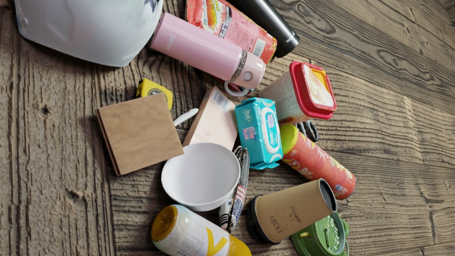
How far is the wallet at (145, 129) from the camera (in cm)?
66.0
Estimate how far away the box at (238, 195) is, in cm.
75.1
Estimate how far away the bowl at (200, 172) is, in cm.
69.5
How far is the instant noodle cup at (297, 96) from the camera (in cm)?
92.7
